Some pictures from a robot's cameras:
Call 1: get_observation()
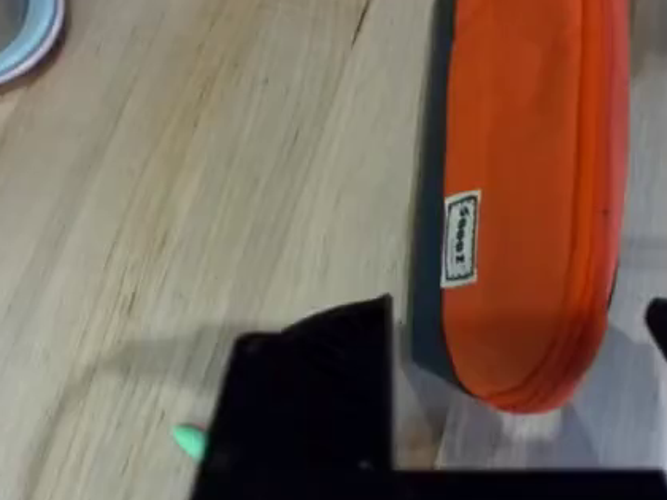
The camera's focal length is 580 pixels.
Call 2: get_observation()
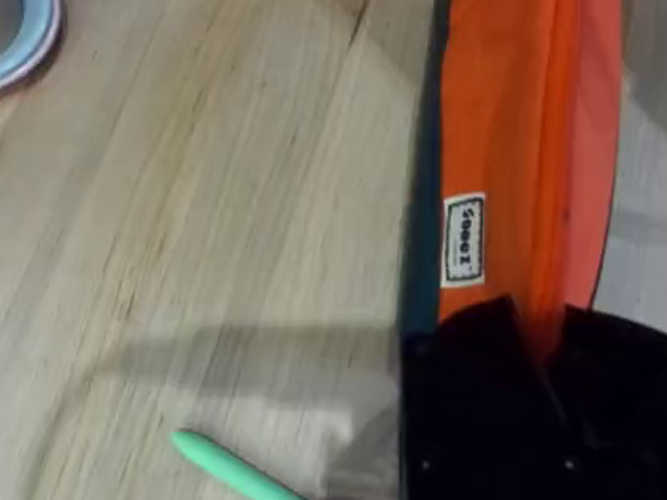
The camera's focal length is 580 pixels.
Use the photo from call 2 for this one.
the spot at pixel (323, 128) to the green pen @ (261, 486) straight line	16 cm
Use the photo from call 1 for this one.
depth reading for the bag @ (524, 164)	19 cm
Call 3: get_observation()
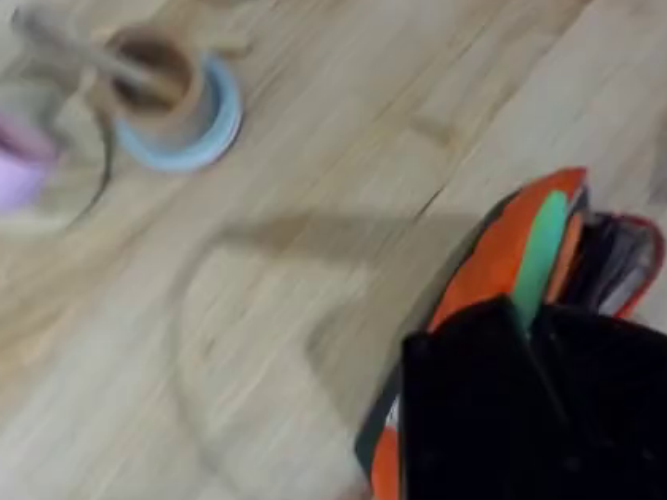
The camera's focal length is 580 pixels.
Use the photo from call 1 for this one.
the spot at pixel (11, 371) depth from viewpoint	25 cm
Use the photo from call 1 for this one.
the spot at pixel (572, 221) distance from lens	18 cm
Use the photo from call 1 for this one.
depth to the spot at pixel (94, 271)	26 cm
